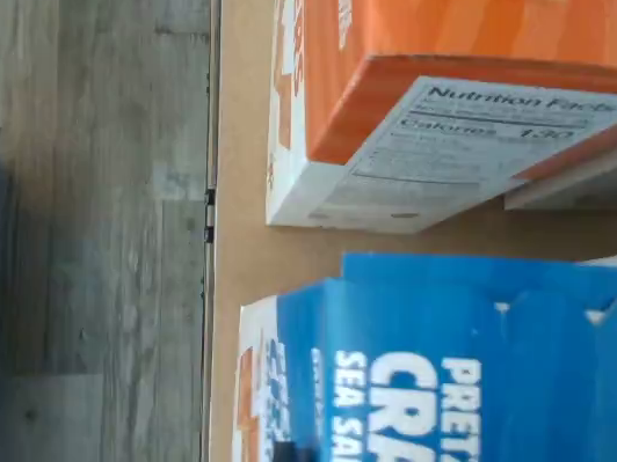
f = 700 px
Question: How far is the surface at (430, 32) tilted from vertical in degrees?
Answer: approximately 85 degrees

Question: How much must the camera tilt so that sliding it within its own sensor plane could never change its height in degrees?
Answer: approximately 9 degrees

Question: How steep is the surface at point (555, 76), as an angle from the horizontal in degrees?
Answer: approximately 83 degrees

